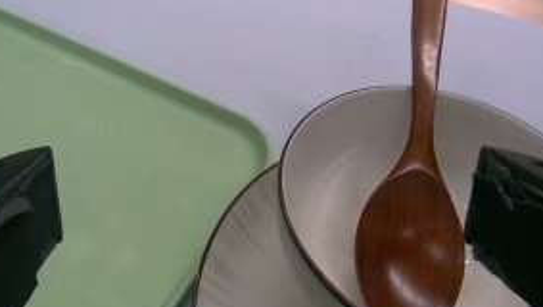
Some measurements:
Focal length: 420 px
(1) Work out how far point (20, 219) is from the camera's viewpoint. Report lengths in metres. Leave out the unit.
Solution: 0.068
(2) Range to point (369, 121)? Report lengths in metres. Leave out the unit.
Solution: 0.197
(3) Along the viewing direction, how far away is point (14, 108)? Report lengths in metres. Leave out the unit.
Solution: 0.258
(4) checking depth order, point (33, 94) or point (22, 33) nearer the camera?
Solution: point (33, 94)
(5) how far is it point (14, 108) to point (22, 33)
Report lengths in metres. Leave out the unit.
Solution: 0.088
(6) Guess how far point (135, 164) is from the lens. Report lengths in metres. Leave out the unit.
Solution: 0.238
(7) Depth reading at point (112, 150)? Report lengths in metres. Leave out the unit.
Solution: 0.243
